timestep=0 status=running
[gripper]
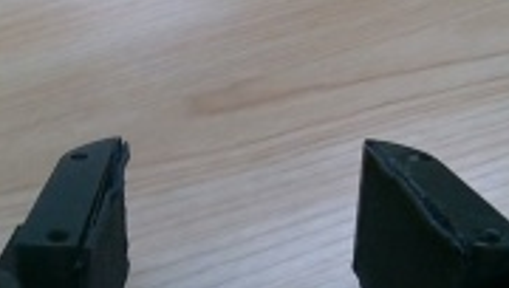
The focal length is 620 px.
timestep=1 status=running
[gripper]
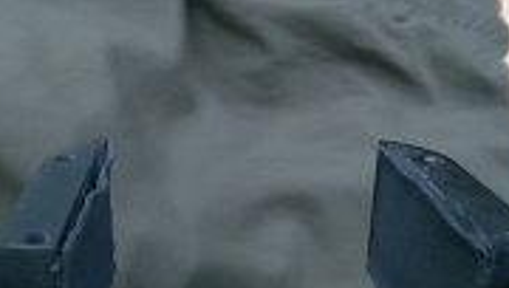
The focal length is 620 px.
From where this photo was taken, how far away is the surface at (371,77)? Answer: It's roughly 0.189 metres from the lens.
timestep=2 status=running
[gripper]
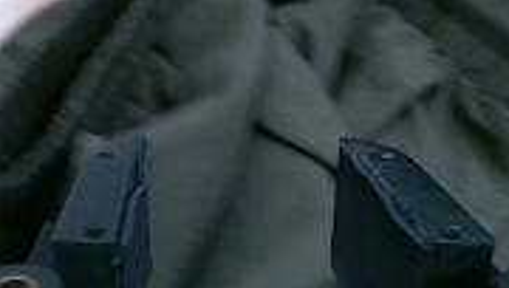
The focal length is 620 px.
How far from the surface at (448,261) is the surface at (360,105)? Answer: roughly 0.199 metres
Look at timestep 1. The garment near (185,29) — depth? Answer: The depth is 0.175 metres.
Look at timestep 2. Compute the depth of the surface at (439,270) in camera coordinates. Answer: 0.075 metres from the camera.
